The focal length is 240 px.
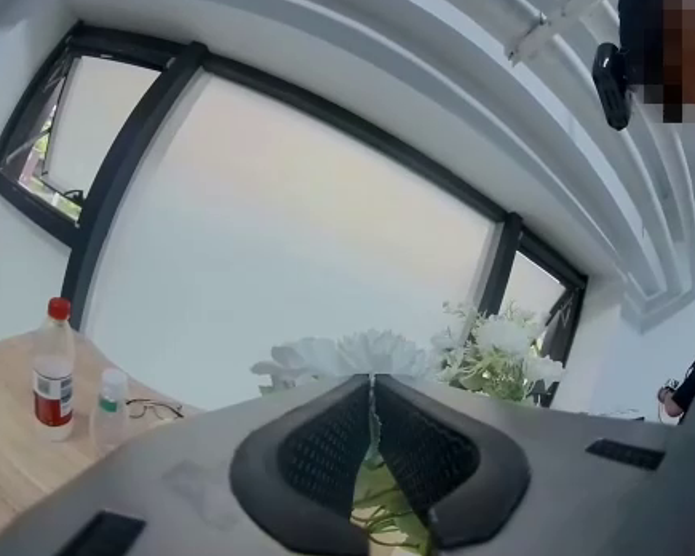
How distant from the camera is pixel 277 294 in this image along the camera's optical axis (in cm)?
90.6

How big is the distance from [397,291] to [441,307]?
0.251 m

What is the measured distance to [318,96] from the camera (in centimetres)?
80.9

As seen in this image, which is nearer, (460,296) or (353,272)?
(353,272)

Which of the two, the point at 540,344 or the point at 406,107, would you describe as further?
the point at 540,344

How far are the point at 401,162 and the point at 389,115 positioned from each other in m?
0.220

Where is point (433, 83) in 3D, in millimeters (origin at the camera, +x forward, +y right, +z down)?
(629, 283, -649)

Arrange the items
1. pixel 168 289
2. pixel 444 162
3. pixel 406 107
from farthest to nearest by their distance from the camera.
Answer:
pixel 444 162, pixel 168 289, pixel 406 107

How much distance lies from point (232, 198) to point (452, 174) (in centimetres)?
93.5

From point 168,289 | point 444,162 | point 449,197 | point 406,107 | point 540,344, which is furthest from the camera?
point 540,344

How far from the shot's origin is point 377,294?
1.003m

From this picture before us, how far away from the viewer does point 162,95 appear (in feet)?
2.156

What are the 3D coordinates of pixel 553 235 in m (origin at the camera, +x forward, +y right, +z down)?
(1.033, 1.112, -0.210)

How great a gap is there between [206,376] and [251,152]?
0.890 meters

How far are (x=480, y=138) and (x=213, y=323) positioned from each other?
3.908ft

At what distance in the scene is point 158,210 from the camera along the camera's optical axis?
0.763 meters

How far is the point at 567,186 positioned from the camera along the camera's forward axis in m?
0.837

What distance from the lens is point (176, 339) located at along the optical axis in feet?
2.697

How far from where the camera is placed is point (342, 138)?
2.967 ft

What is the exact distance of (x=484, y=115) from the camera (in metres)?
0.683

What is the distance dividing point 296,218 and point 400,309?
0.578 metres

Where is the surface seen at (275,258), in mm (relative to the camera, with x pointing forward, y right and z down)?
(892, -272, -73)
